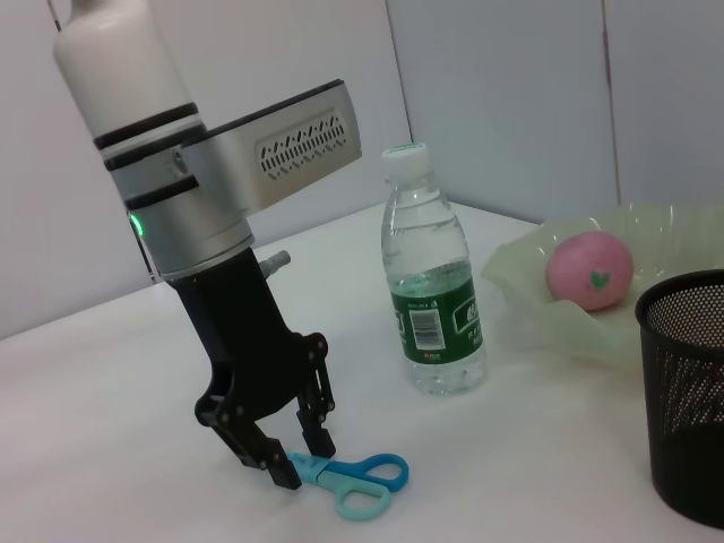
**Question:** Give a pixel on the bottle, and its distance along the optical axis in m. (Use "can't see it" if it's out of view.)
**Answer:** [431, 294], 0.462 meters

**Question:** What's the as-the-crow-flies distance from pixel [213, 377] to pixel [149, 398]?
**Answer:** Roughly 0.236 meters

